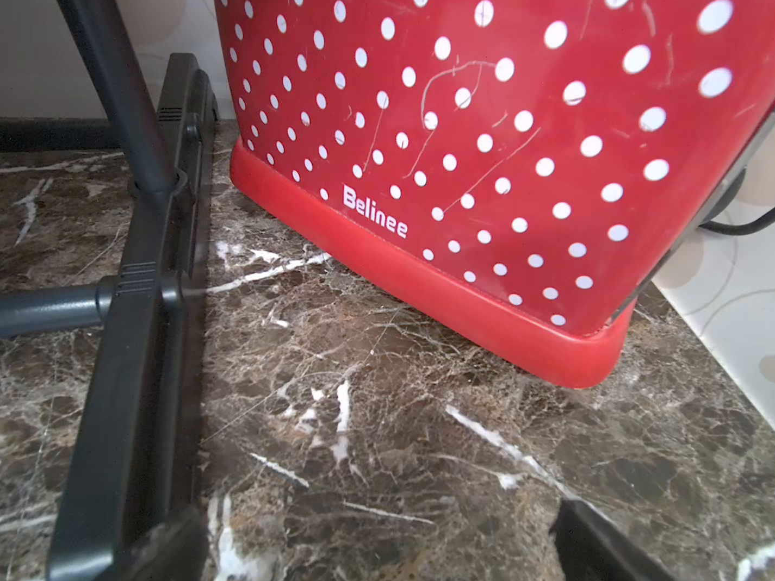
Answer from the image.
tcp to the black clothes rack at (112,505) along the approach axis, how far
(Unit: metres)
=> About 0.015 m, forward only.
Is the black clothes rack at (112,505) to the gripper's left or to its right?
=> Going by the photo, left.
